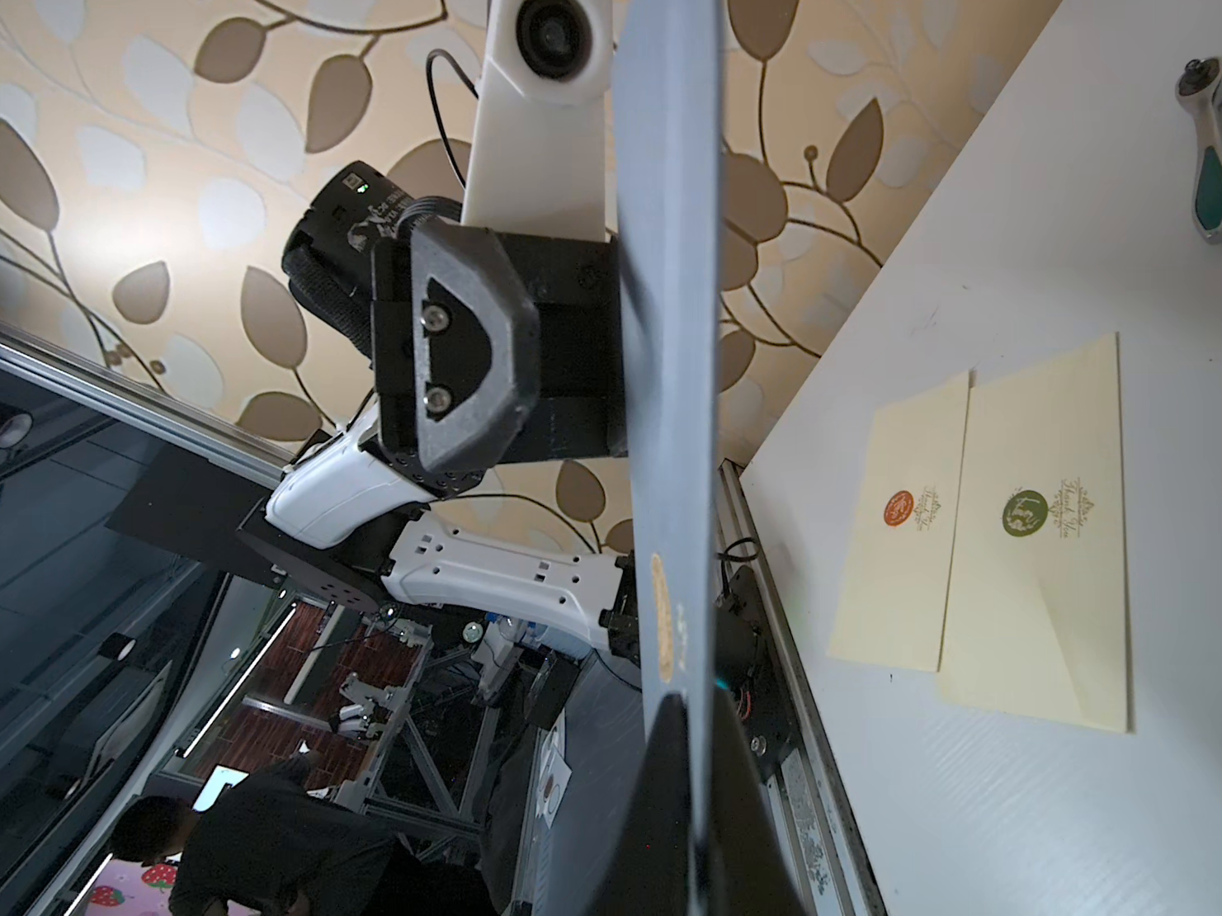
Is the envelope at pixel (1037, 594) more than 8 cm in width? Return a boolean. true
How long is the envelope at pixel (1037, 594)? around 21.4 cm
